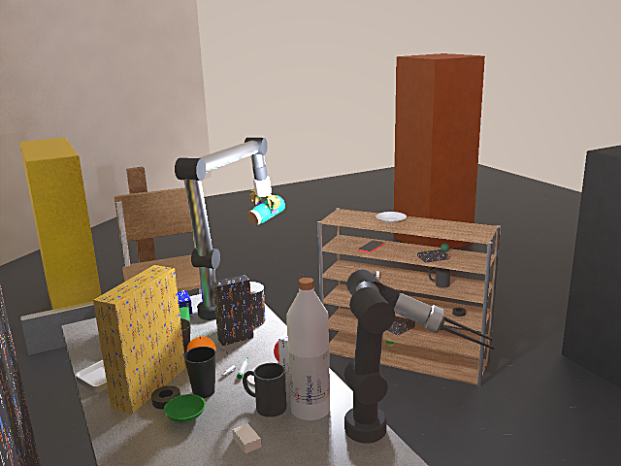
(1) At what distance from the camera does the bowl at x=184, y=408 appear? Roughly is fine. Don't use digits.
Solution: one hundred thirty-six centimetres
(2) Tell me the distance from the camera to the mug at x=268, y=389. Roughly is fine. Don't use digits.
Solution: one hundred thirty centimetres
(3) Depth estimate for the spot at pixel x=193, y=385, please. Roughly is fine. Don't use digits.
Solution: one hundred thirty-nine centimetres
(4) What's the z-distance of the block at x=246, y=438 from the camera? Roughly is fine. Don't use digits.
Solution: one hundred twenty-three centimetres
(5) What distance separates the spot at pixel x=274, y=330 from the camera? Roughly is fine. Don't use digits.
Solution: one hundred sixty-nine centimetres
